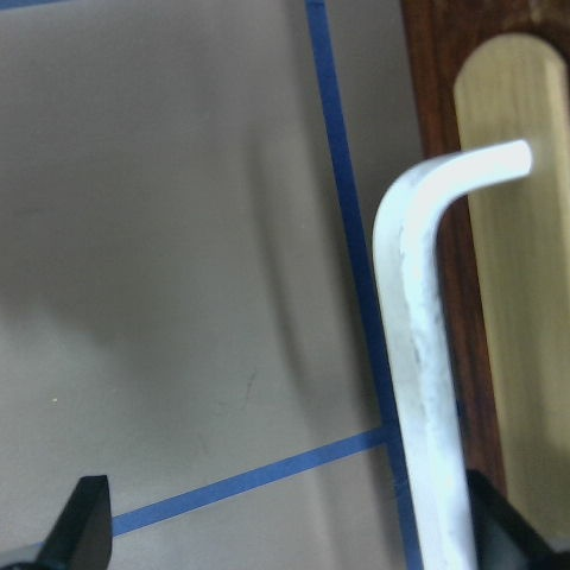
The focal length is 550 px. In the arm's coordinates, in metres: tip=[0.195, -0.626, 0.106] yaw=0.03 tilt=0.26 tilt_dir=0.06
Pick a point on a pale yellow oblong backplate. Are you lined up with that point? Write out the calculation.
Pale yellow oblong backplate: pixel (511, 86)
Where the gripper would land: (198, 382)
Offset right in the picture ≈ 0.058 m
Offset up in the picture ≈ 0.108 m
Picture right, in the arm's axes = (cos(yaw), sin(yaw)) = (cos(0.03), sin(0.03)) = (1.000, 0.030)
Picture up, in the arm's axes = (-sin(yaw), cos(yaw)) = (-0.030, 1.000)
Move = offset right · picture right + offset up · picture up = 0.058 · (1.000, 0.030) + 0.108 · (-0.030, 1.000) = (0.055, 0.110) m
New position = tip + move = (0.195, -0.626) + (0.055, 0.110) = (0.250, -0.516) m
Distance to move = √(0.055² + 0.110²) = 0.123 m
Lined up (within 0.02 m)? 0.123 ≥ 0.02, so no
